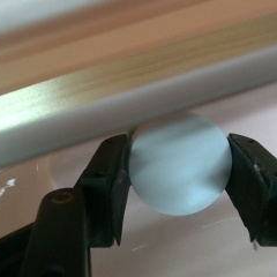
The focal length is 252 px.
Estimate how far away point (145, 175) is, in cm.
9.2
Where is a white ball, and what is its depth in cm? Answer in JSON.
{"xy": [180, 168], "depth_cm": 9.2}
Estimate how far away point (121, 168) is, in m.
0.09
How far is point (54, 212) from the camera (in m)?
0.06
